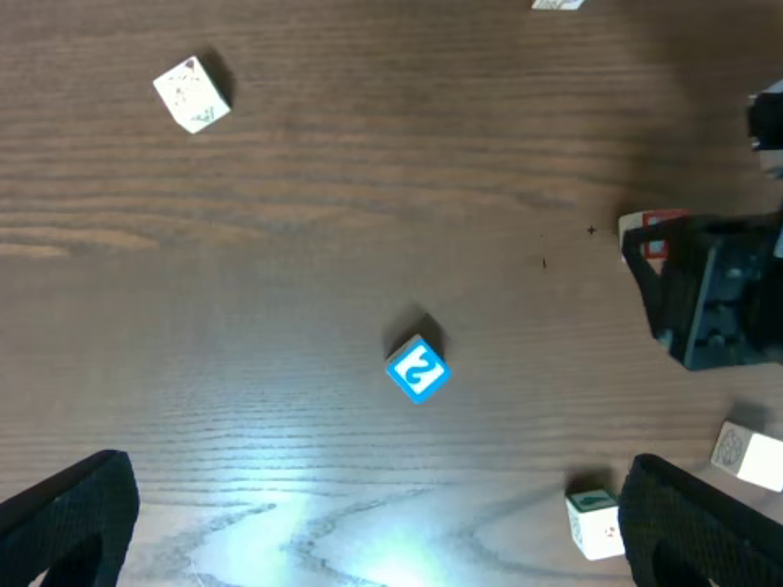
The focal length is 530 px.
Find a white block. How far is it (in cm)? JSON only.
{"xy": [196, 105], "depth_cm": 32.0}
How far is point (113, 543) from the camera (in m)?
0.089
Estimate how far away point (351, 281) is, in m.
0.354
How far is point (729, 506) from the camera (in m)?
0.072
